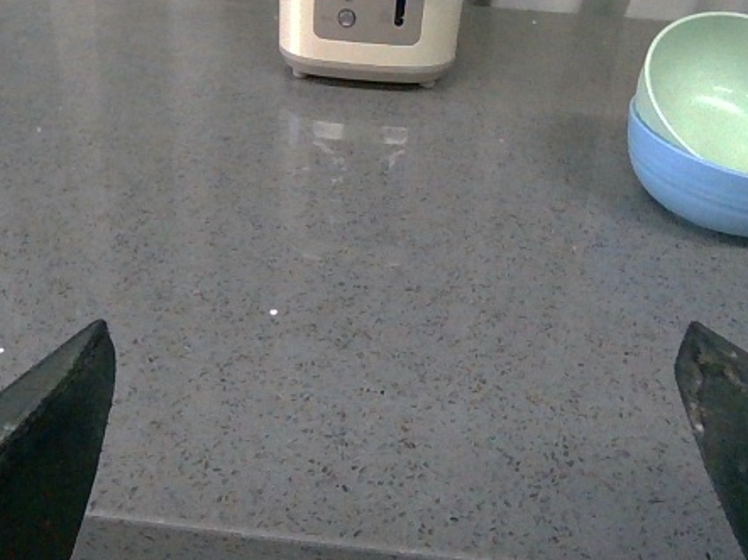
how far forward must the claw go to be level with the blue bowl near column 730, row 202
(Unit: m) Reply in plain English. 0.237 m in the pointing direction.
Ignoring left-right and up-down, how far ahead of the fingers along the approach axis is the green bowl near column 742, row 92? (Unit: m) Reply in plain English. 0.342 m in the pointing direction.
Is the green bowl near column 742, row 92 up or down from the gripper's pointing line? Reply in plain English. Move the gripper down.
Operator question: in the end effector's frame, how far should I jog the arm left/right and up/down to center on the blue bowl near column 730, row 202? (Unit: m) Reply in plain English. Move the gripper 0.211 m to the right and 0.111 m down.
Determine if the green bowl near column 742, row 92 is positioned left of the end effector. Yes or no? No
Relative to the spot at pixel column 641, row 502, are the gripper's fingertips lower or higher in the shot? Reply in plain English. In the shot, the gripper's fingertips appear higher than the spot at pixel column 641, row 502.
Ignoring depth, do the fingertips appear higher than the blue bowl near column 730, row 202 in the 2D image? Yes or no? No.
